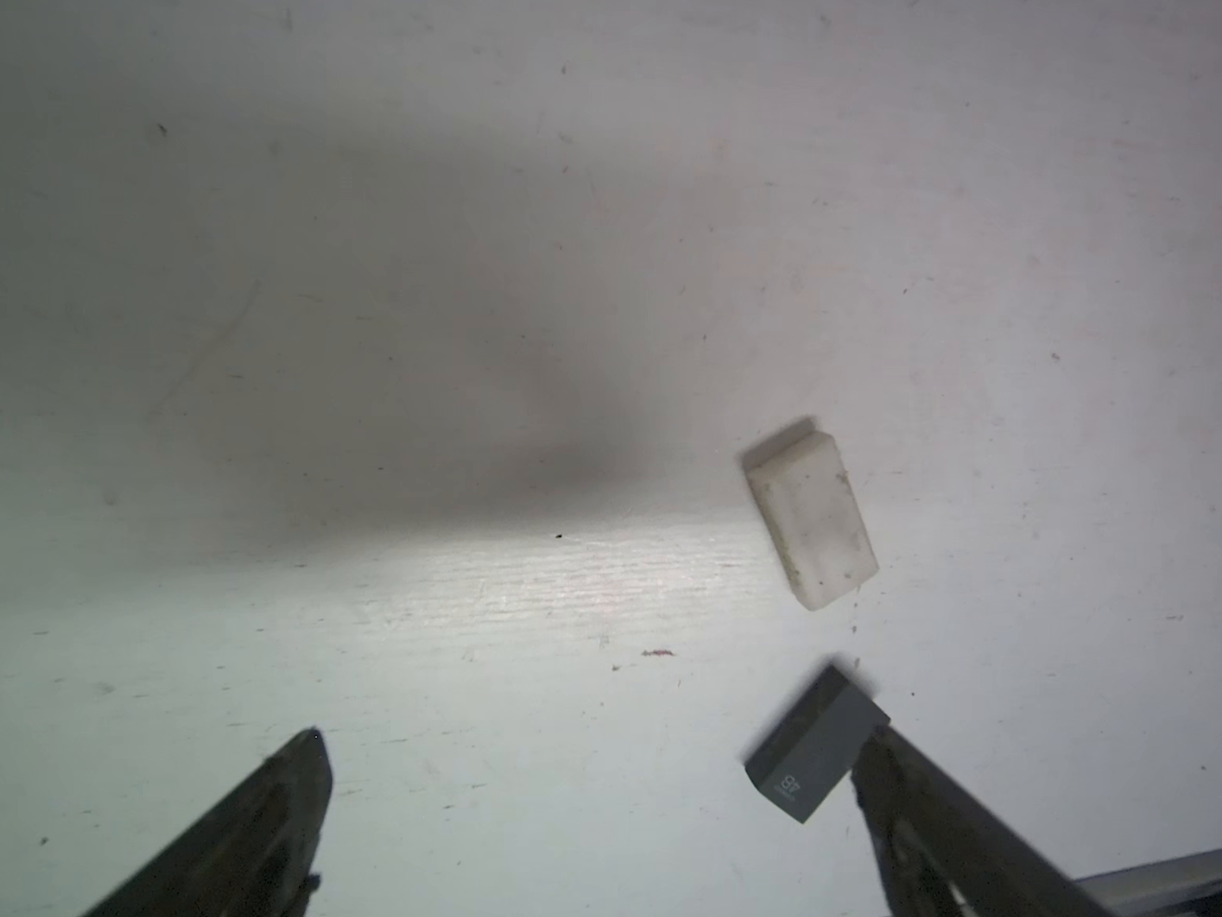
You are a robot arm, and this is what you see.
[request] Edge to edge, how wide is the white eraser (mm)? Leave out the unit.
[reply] 26
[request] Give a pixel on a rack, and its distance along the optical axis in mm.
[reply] not found
